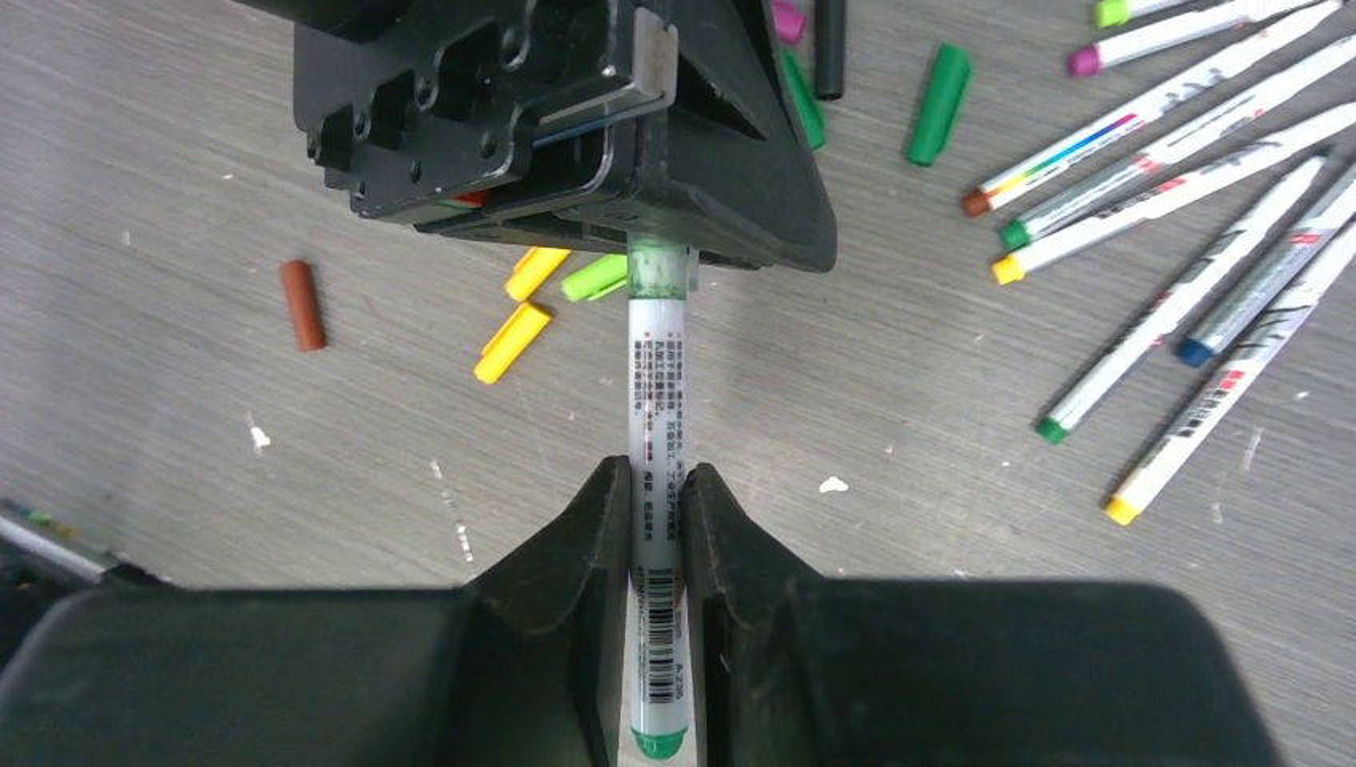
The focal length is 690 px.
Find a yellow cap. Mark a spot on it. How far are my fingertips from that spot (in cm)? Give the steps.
Where the fingertips would meet: pixel (655, 476), depth ≈ 14.9 cm
Yellow cap: pixel (525, 326), depth ≈ 29.7 cm
Ahead = object depth − fingertip depth = 29.7 − 14.9 = 14.8 cm
Right of the fingertips ≈ -5.9 cm
Down from the fingertips ≈ -4.6 cm
Straight-line distance = √(ahead² + right² + down²) = √(14.8² + (-5.9)² + (-4.6)²) = 16.6 cm
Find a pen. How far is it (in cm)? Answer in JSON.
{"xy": [1288, 312], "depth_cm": 23.8}
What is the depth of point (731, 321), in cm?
28.9
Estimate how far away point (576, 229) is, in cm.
13.3
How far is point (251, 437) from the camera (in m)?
0.348
